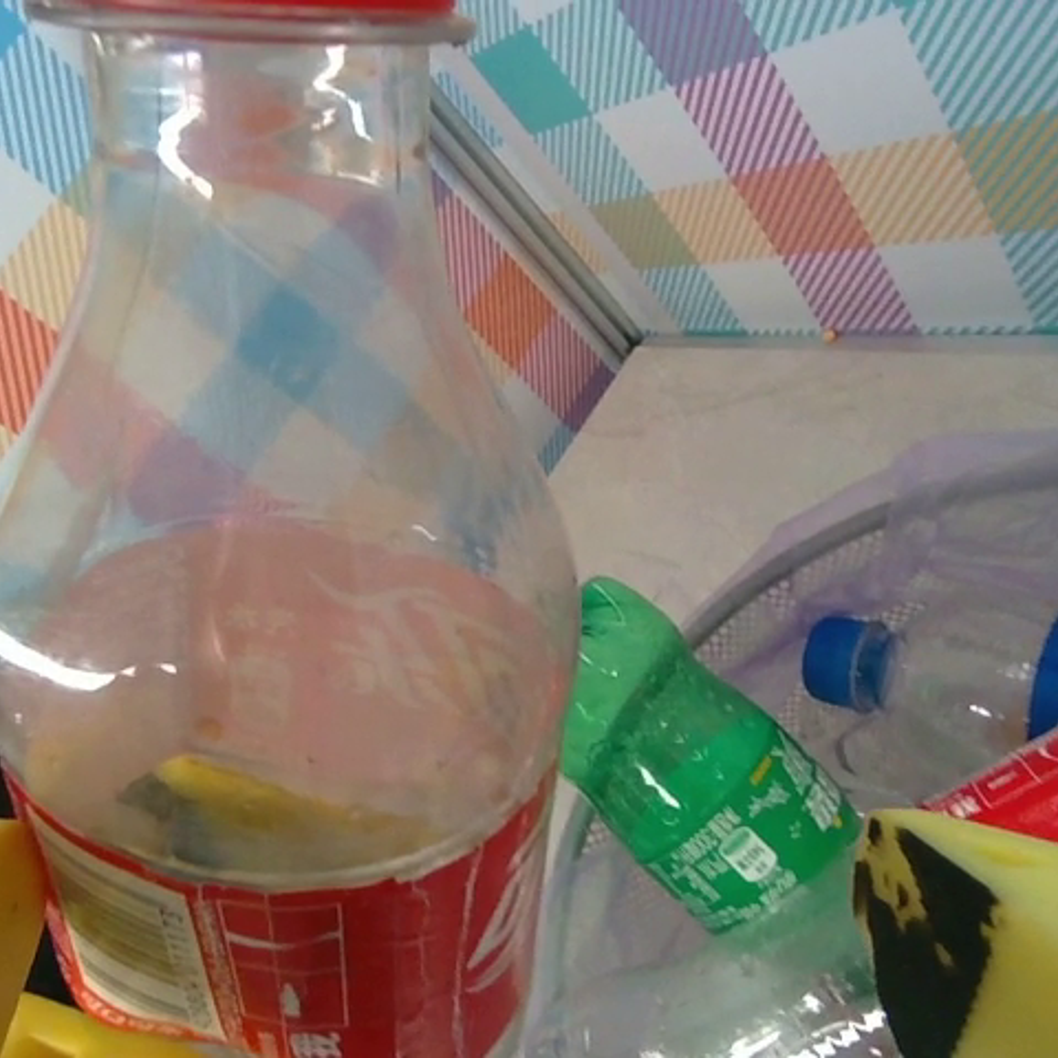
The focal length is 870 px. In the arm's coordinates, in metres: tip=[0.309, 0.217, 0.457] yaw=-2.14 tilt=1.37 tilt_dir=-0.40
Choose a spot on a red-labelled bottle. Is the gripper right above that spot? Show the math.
Red-labelled bottle: at (272, 629)
Going straight down, the gripper lands at: (444, 858)
Error right in the picture ≈ 0.011 m, after correcting for the viewing angle (in raw pixels, the point is left of the landing spot)
Error up in the picture ≈ 0.001 m
Picture right, in the arm's axes = (cos(yaw), sin(yaw)) = (cos(-2.14), sin(-2.14)) = (-0.539, -0.842)
Picture up, in the arm's axes = (-sin(yaw), cos(yaw)) = (0.842, -0.539)
Move = error right · picture right + error up · picture up = 0.011 · (-0.539, -0.842) + 0.001 · (0.842, -0.539) = (-0.005, -0.010) m
Goal = tip + move = (0.309, 0.217) + (-0.005, -0.010) = (0.304, 0.207) m
Length of the move = √((-0.005)² + (-0.010)²) = 0.011 m
Lined up (within 0.02 m)? 0.011 < 0.02, so yes
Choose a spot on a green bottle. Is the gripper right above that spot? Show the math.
Green bottle: at (717, 803)
Going straight down, the gripper lands at: (444, 858)
Error right in the picture ≈ -0.025 m, after correcting for the viewing angle (in raw pixels, the point is right of the landing spot)
Error up in the picture ≈ 0.090 m
Picture right, in the arm's axes = (cos(yaw), sin(yaw)) = (cos(-2.14), sin(-2.14)) = (-0.539, -0.842)
Picture up, in the arm's axes = (-sin(yaw), cos(yaw)) = (0.842, -0.539)
Move = error right · picture right + error up · picture up = -0.025 · (-0.539, -0.842) + 0.090 · (0.842, -0.539) = (0.089, -0.027) m
Goal = tip + move = (0.309, 0.217) + (0.089, -0.027) = (0.398, 0.190) m
Length of the move = √(0.089² + (-0.027)²) = 0.093 m
Lined up (within 0.02 m)? 0.093 ≥ 0.02, so no
